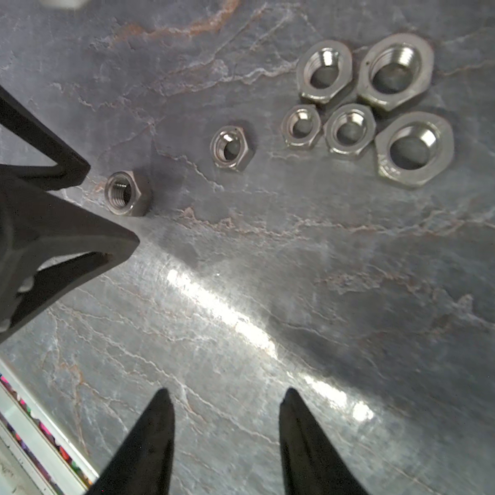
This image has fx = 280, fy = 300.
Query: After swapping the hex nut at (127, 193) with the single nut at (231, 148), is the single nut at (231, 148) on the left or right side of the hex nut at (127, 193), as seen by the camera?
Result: left
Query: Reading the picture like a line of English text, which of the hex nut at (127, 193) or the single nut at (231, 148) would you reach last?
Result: the single nut
